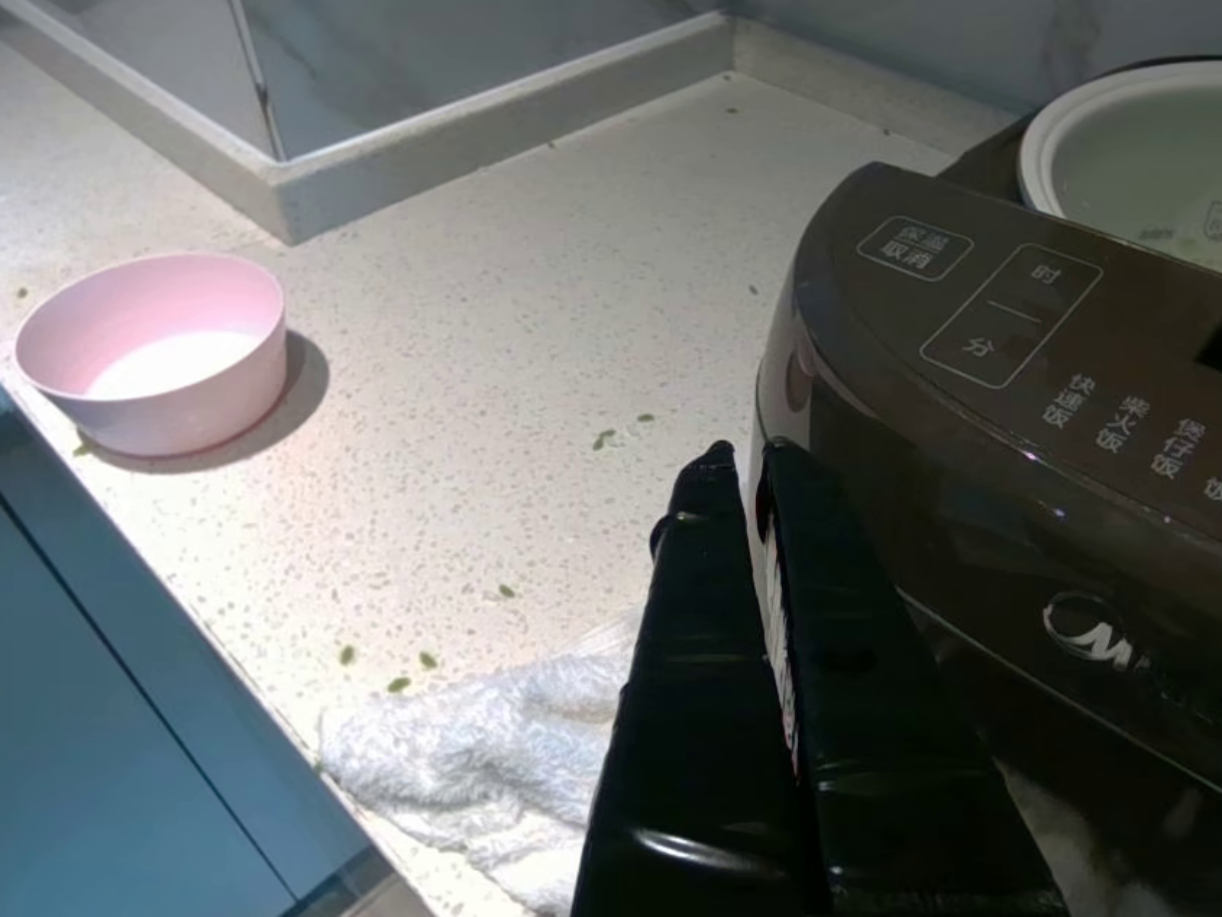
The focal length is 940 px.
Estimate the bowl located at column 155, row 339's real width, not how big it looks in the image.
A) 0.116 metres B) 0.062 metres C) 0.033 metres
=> A
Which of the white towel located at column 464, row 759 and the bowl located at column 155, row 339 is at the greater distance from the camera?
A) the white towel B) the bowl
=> B
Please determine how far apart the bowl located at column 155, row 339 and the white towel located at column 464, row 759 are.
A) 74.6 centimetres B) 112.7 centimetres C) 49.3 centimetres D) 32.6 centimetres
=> D
